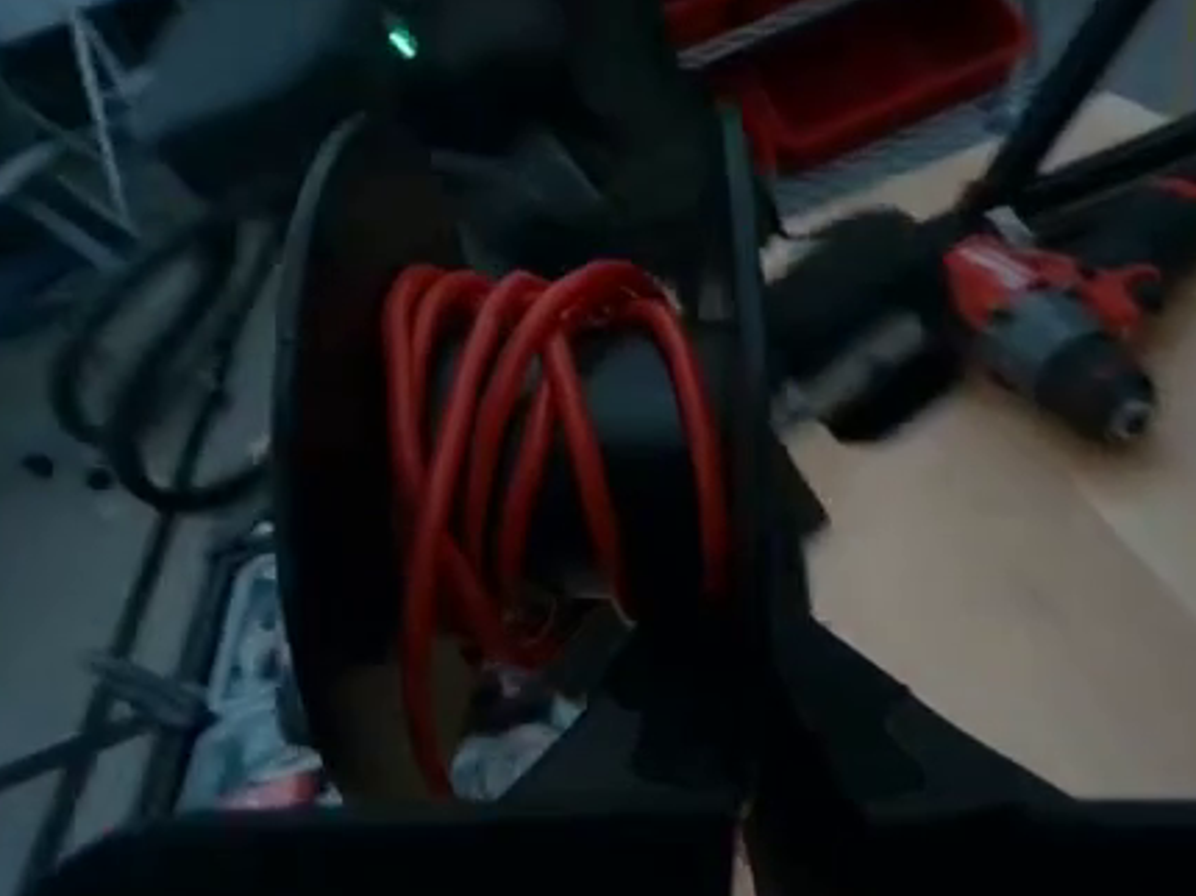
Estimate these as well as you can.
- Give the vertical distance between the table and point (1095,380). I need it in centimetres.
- It's 3.5 cm up.
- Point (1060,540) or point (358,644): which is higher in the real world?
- It's point (358,644).
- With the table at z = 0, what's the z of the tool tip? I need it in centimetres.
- The tips are 25.0 cm up.
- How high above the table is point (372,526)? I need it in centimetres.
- It's 27.5 cm up.
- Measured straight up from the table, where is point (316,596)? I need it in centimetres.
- Its height is 27.7 cm.
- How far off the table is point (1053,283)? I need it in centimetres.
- Its height is 4.8 cm.
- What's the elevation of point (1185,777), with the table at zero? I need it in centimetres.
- Its height is 0.0 cm.
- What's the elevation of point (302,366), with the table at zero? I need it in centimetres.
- Its height is 29.5 cm.
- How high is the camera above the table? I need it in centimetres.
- The camera is at 33.6 cm.
